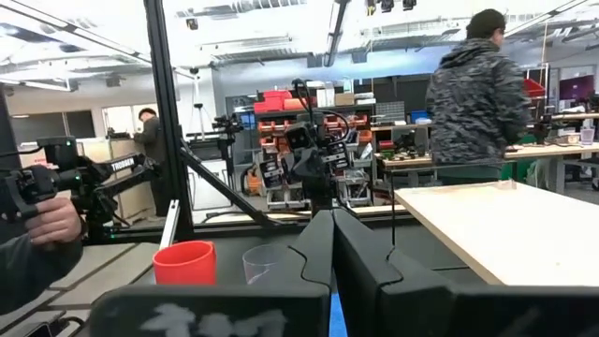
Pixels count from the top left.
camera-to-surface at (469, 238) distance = 29 centimeters
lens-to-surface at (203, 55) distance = 425 centimeters
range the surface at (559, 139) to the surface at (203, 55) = 416 centimeters
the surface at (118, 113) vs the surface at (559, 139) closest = The surface at (559, 139)
